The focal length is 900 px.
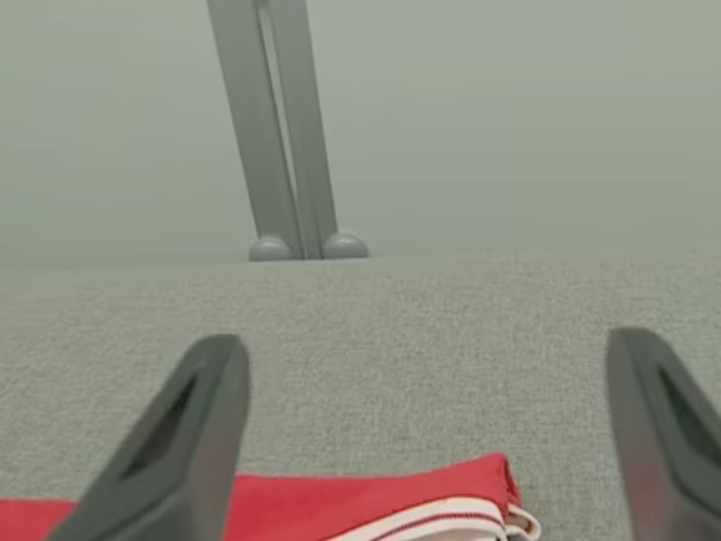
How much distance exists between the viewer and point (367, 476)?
300 millimetres

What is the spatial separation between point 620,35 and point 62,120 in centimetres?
47.5

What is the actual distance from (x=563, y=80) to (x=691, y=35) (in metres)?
0.101

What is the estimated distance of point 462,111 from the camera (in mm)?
740

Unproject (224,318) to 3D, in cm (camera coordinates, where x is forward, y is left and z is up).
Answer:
(44.5, 6.6, -2.4)

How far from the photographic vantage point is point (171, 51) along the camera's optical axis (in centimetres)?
75.2

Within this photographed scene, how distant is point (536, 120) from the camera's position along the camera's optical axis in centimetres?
73.5

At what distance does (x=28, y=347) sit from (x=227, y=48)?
0.381 m

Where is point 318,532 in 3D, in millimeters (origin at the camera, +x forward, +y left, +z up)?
(275, 12, -80)

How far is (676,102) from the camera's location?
0.710 metres

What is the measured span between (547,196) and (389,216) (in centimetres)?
13.9

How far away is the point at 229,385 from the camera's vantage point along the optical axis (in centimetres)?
10.2

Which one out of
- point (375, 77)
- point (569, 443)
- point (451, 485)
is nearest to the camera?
point (451, 485)

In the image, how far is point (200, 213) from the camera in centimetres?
82.5

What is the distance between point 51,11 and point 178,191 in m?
0.181

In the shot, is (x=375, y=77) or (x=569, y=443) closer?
(x=569, y=443)

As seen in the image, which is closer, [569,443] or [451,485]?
[451,485]

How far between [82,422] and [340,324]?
0.122m

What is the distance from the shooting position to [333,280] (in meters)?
0.473

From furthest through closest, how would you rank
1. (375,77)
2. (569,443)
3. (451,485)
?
(375,77), (569,443), (451,485)

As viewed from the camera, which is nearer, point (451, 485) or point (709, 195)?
point (451, 485)

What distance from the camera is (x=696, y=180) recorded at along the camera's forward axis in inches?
29.09

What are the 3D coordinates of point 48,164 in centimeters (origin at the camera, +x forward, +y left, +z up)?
(82.1, 27.9, 9.5)
